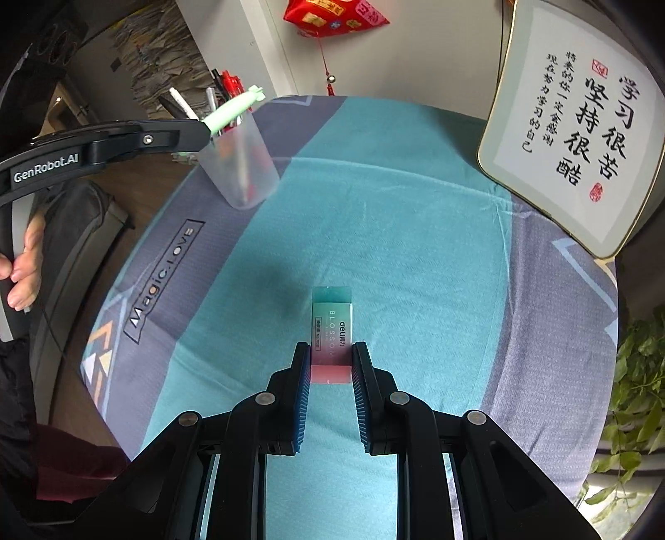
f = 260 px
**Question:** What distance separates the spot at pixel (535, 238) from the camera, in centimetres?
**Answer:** about 18.4 cm

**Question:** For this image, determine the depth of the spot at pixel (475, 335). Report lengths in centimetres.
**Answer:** about 16.7 cm

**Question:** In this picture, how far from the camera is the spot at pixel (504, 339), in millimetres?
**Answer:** about 159 mm

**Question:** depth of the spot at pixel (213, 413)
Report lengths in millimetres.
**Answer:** about 177 mm

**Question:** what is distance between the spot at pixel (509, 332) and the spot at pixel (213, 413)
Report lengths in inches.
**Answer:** about 9.7 in

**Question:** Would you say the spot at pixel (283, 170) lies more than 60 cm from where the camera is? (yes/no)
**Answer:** no

